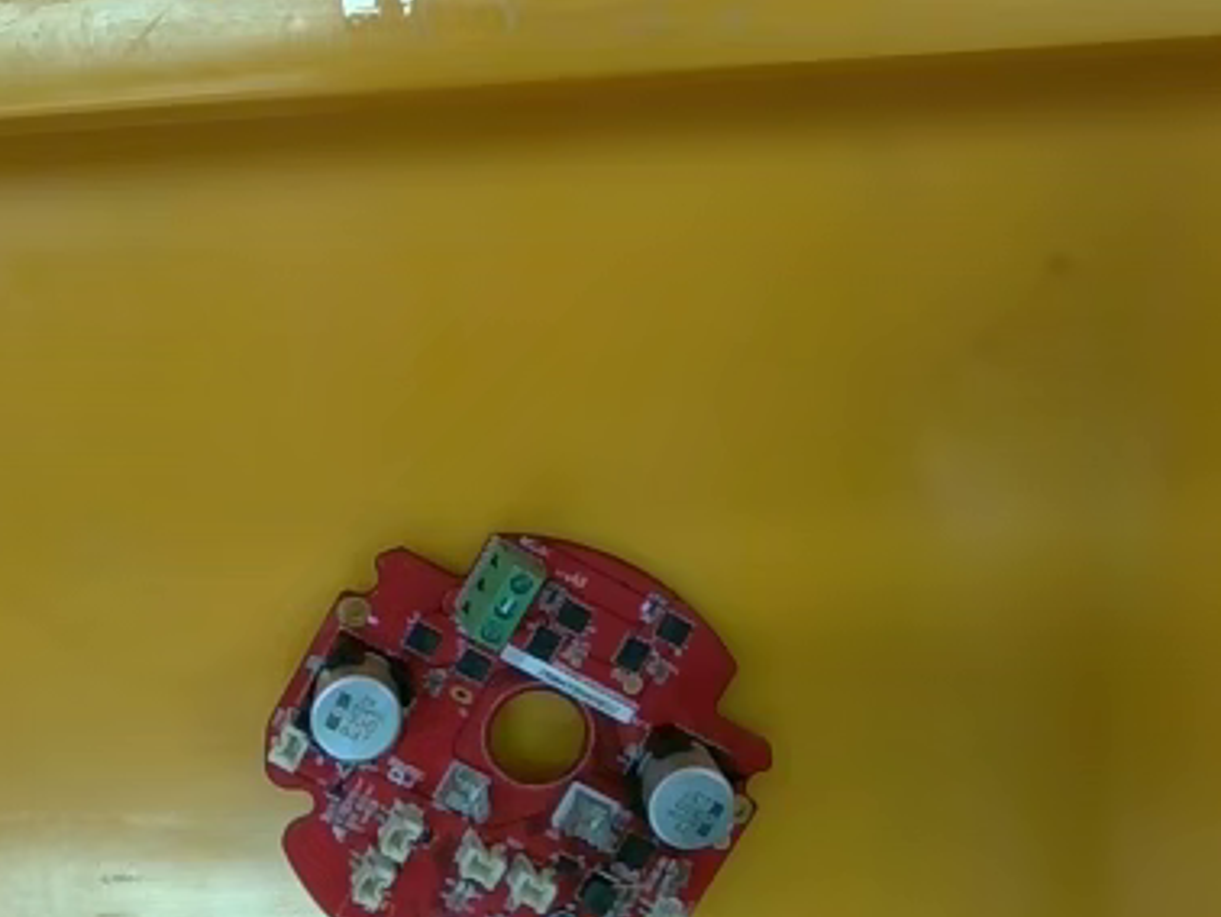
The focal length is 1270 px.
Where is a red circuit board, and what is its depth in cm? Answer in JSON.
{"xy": [637, 669], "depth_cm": 23.7}
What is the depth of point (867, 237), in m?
0.217
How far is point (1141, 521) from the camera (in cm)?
23.4
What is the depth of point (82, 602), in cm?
23.9
